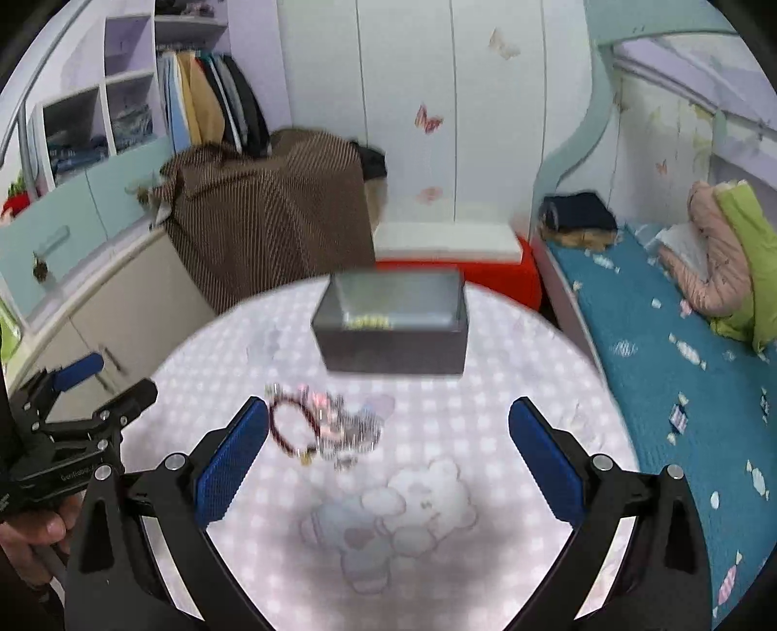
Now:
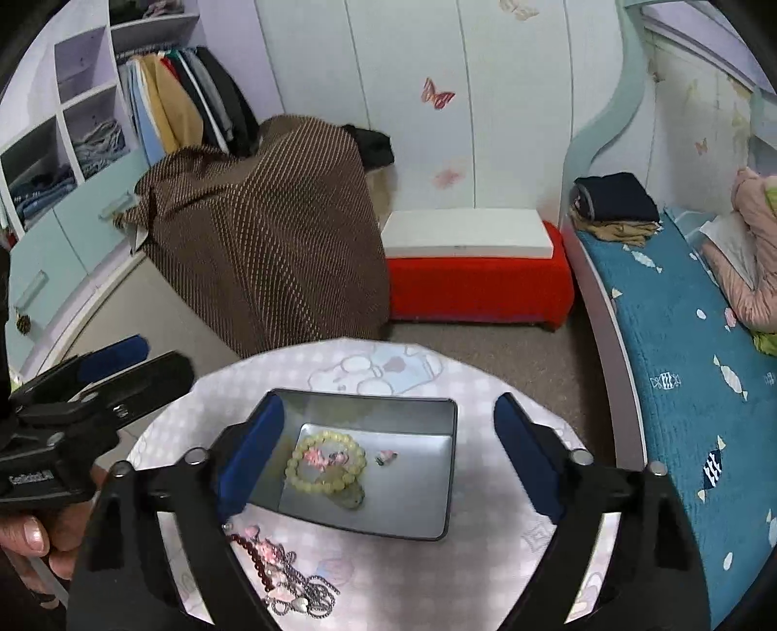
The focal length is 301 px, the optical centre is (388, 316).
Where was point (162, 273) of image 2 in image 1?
[178, 250]
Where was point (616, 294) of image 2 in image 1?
[577, 286]
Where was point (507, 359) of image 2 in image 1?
hidden
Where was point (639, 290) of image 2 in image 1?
[599, 286]
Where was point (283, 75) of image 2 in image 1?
[295, 91]
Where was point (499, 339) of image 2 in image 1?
hidden
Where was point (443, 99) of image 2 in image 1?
[433, 125]
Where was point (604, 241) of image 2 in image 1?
[568, 248]
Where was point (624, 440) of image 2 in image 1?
hidden
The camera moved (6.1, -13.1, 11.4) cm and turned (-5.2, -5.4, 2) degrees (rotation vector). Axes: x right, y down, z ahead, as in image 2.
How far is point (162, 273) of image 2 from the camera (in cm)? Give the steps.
Same point in image 1: (178, 250)
Lens distortion: too large to triangulate
Estimated depth ~ 70.7 cm
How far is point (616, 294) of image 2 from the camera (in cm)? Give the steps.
Same point in image 1: (577, 286)
Lens distortion: too large to triangulate
Estimated depth ~ 65.9 cm
